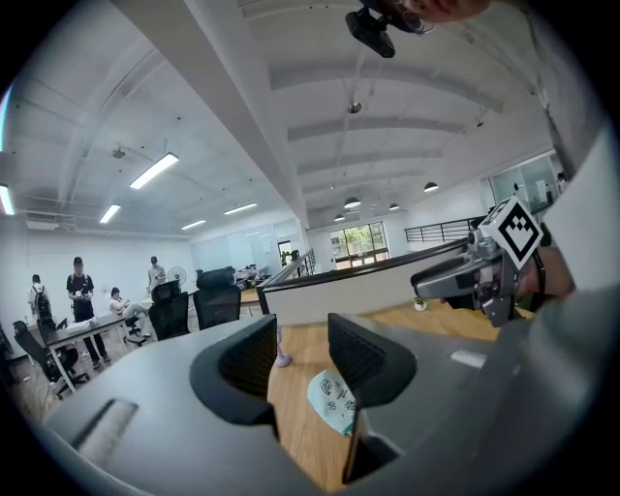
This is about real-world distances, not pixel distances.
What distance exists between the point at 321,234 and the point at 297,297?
5.59 meters

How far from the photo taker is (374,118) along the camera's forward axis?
2609mm

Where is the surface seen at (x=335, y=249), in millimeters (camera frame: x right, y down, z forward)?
(1279, 173, 6254)

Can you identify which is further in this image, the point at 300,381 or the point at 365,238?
the point at 365,238

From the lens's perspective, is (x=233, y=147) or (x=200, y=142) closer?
(x=200, y=142)

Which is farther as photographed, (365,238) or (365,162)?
(365,238)

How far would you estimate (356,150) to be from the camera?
376.2cm

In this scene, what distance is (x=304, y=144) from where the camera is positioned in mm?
3224

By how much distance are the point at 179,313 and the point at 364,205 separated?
6.79 meters

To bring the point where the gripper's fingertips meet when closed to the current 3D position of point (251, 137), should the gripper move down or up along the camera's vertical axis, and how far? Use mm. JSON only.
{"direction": "up", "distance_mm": 927}

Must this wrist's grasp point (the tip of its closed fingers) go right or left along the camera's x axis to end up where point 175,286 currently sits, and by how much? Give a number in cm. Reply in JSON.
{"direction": "left", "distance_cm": 121.4}

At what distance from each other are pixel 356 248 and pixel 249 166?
5051mm

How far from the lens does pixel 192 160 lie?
256.4 cm

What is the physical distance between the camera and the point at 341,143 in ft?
11.04

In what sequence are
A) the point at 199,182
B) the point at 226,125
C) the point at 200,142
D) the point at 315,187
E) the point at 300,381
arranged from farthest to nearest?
the point at 315,187, the point at 199,182, the point at 200,142, the point at 226,125, the point at 300,381

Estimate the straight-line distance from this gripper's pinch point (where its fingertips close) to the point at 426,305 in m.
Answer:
0.85

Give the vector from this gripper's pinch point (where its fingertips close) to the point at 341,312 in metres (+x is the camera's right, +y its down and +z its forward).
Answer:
(0.201, 0.344, 0.698)

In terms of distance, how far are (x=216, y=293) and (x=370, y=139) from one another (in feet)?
15.54

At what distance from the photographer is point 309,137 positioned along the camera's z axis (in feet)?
9.69

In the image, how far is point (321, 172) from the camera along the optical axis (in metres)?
4.70

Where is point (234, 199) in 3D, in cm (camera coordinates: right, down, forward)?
(-271.8, -177.6, 512.4)

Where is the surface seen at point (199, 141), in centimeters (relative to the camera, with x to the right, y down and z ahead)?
(-214.6, -208.3, 216.5)

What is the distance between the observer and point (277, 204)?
5.49 meters

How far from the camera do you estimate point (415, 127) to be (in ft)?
8.76

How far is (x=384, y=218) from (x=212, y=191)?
6.85 metres

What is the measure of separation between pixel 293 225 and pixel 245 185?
2.24 metres

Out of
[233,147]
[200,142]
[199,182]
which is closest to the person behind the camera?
[200,142]
